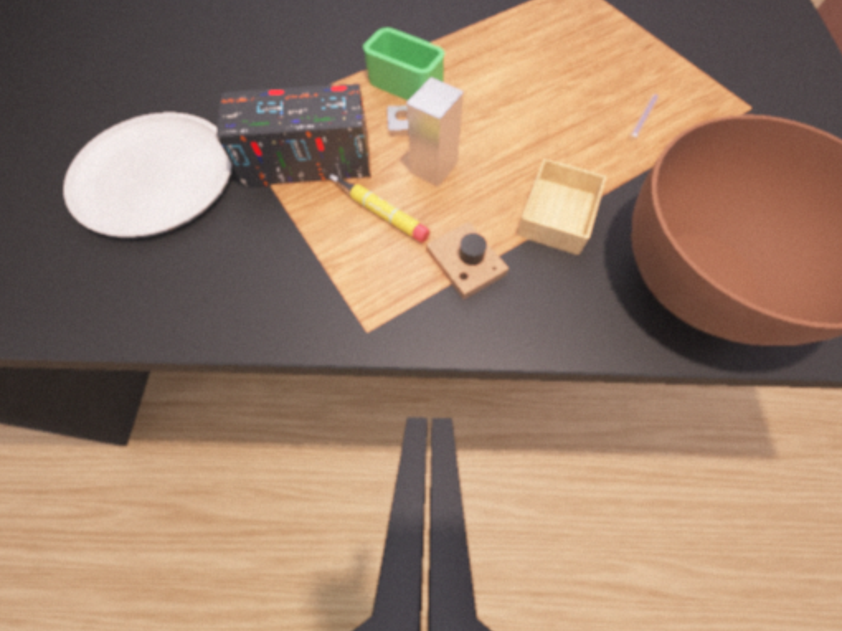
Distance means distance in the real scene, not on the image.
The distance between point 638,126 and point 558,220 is 0.183 m.
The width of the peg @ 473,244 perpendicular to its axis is 0.028 m.
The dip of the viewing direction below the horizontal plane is 64°.
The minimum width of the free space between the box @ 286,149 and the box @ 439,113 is 0.047 m.
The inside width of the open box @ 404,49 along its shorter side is 0.043 m.
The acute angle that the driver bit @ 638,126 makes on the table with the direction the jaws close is 61°.
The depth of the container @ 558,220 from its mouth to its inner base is 0.027 m.
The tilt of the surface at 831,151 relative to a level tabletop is 89°.
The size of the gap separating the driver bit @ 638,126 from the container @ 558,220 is 0.107 m.
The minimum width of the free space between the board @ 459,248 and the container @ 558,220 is 0.040 m.
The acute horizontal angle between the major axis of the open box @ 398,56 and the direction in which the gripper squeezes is 29°.
